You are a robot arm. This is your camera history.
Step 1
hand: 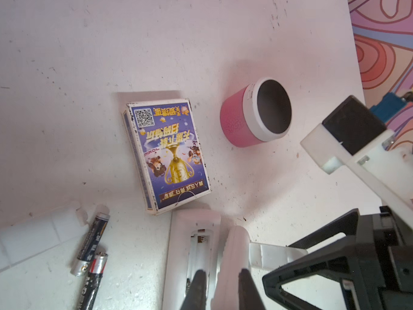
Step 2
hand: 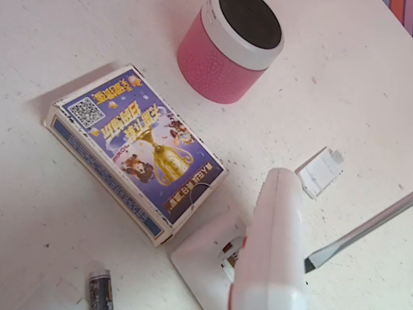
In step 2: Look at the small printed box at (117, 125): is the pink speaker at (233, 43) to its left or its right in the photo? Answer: right
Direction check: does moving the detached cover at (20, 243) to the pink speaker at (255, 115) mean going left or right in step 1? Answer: right
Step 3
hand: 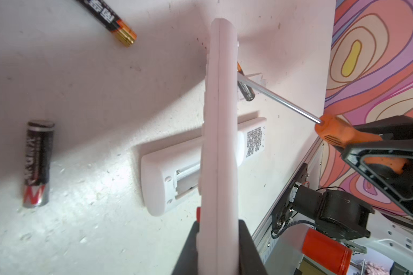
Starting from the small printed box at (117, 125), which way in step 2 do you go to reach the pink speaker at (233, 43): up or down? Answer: up
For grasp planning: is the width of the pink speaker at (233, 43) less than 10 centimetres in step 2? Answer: yes
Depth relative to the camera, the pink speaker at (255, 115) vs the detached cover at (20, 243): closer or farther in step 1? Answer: farther
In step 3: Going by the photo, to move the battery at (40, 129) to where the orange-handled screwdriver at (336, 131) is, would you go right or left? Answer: right
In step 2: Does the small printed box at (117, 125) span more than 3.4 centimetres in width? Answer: yes
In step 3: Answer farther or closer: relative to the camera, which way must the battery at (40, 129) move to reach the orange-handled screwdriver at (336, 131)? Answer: farther
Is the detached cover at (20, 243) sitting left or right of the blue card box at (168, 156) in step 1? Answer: left
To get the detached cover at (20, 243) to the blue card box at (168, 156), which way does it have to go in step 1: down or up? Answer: up
